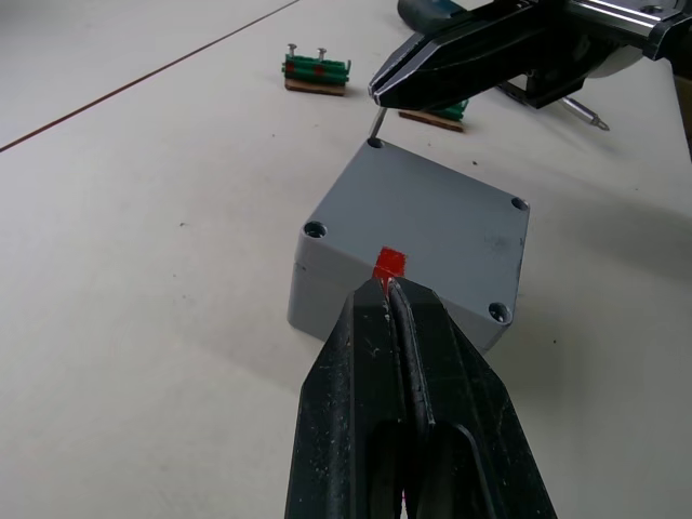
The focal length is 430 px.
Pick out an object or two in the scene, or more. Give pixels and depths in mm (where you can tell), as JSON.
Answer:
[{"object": "flat grey square lid", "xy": [434, 222], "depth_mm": 161}, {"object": "small metal screw", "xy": [375, 120]}]

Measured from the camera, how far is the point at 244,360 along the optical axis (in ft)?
0.553

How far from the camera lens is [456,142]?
11.87 inches

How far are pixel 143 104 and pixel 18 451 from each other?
19.7 cm

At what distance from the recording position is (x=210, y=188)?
22.3cm

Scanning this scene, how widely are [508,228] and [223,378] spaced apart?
126mm

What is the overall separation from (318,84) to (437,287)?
0.219 metres

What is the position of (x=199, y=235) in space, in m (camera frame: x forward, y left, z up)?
(0.202, 0.070, 0.011)

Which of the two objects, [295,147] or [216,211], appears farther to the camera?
[295,147]

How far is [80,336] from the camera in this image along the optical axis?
0.158 meters

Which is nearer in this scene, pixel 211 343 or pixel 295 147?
pixel 211 343

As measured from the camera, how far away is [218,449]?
147 mm

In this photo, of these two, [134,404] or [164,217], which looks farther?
[164,217]

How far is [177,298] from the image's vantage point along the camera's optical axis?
178 mm

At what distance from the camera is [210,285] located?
18.6 centimetres

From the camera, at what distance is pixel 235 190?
226 mm

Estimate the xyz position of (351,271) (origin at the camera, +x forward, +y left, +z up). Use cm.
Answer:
(14.7, -0.2, -0.5)

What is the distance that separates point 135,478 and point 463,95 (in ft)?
0.587
